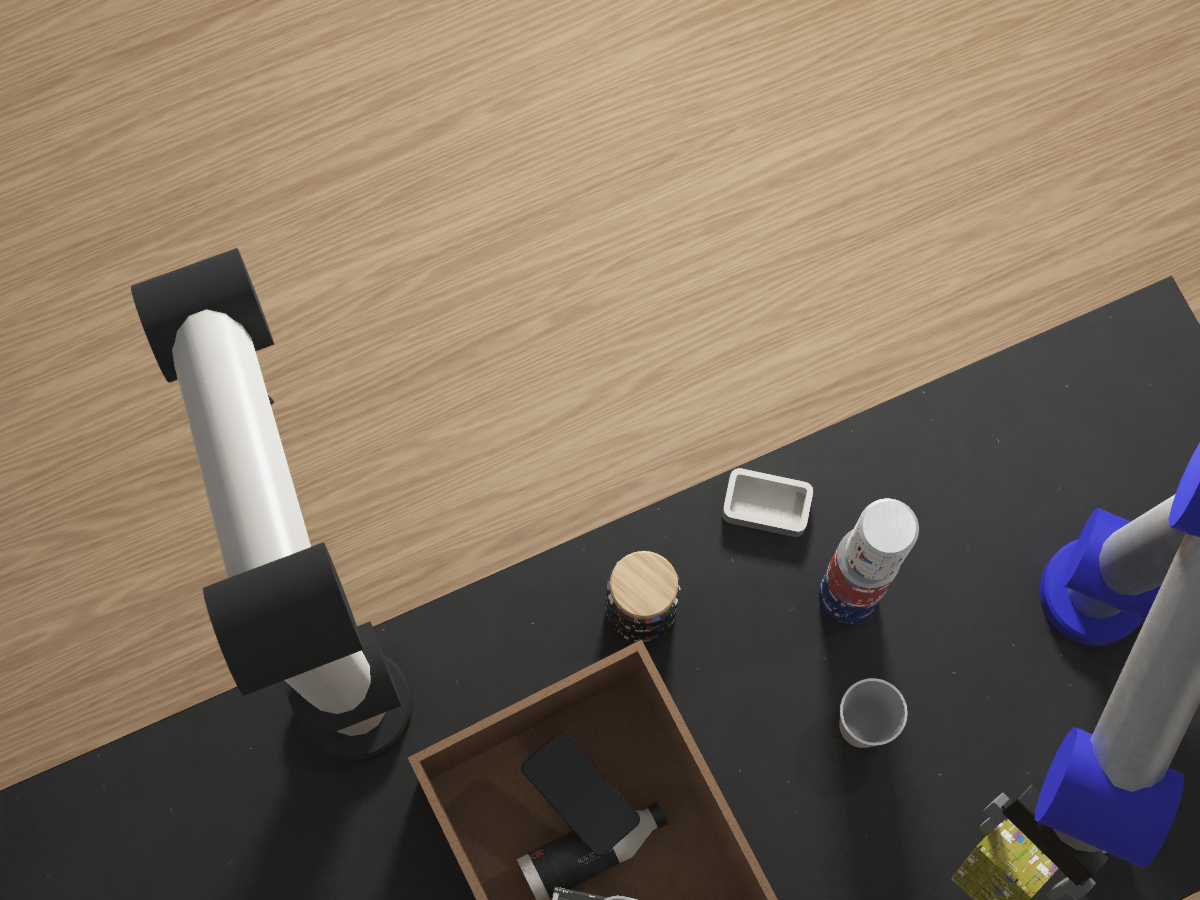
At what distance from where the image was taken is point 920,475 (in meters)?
2.573

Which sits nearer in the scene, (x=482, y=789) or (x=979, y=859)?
(x=979, y=859)

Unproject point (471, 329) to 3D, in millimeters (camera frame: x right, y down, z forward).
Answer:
(-231, -217, 3630)

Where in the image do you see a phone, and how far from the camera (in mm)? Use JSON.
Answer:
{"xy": [580, 793], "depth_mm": 2369}

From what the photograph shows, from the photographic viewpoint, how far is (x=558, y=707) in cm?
243.2

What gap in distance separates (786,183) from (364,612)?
109.9 cm

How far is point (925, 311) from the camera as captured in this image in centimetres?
364.4

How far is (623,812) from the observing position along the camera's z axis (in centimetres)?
236.9

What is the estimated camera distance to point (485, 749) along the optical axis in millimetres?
2455

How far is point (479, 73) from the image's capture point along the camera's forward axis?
3.772 metres

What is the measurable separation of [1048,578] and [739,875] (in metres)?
0.530

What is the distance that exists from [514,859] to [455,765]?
0.438 feet

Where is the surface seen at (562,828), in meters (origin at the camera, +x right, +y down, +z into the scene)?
(-0.045, 0.458, 2.443)

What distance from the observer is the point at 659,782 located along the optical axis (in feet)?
8.067

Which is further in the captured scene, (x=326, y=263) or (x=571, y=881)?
(x=326, y=263)

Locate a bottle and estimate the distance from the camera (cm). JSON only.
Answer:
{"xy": [578, 860], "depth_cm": 237.4}

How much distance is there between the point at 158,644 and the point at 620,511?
829 millimetres

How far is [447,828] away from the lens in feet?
7.471

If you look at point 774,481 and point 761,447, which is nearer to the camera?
point 774,481
